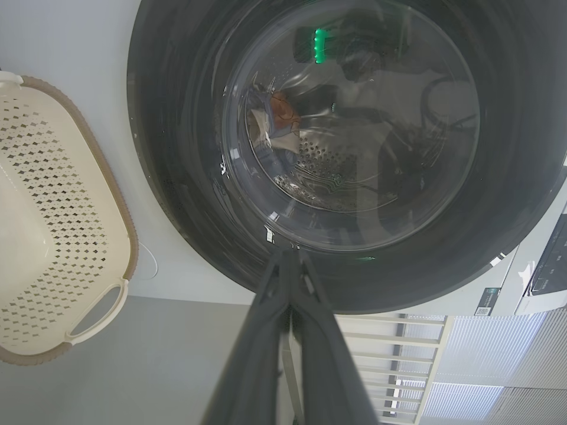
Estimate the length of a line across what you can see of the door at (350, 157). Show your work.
True size ≈ 43.3 cm
Endpoints: (139, 157), (563, 157)
Size in the image = 563 - 139 = 424 px
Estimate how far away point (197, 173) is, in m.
0.346
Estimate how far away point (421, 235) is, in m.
0.353
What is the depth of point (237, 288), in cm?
49.2
